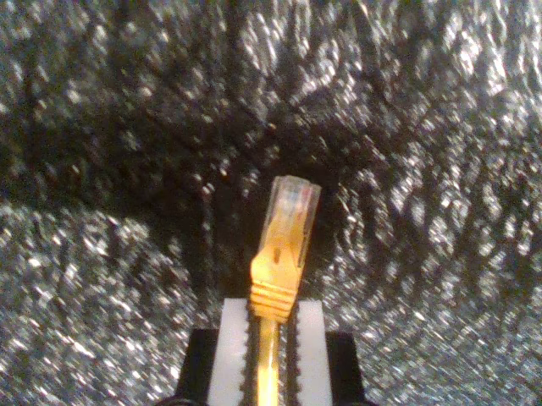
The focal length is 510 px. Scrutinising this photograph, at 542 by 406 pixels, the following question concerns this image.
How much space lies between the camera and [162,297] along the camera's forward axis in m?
0.144

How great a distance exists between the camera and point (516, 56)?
5.19 inches

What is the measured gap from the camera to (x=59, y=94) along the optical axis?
11.6cm

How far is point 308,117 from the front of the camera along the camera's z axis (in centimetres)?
12.8

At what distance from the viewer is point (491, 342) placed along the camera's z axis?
0.570 ft

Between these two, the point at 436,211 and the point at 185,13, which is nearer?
the point at 185,13

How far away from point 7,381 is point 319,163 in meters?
0.106

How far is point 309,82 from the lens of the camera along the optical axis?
12.4cm

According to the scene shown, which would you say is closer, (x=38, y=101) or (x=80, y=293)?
(x=38, y=101)

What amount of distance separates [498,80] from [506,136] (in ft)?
0.054

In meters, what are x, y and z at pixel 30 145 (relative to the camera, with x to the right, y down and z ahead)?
(-0.057, -0.013, 0.120)

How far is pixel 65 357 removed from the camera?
14.6cm

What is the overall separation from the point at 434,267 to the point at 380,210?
2.8 cm

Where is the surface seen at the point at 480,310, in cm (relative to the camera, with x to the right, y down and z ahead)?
(6.5, 3.5, 16.7)

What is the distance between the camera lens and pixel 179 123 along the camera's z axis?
0.123 metres

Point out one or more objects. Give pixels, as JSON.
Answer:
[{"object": "cable", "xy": [279, 271]}]

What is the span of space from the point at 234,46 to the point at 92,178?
0.046 meters

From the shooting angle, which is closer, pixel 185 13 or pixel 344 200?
pixel 185 13
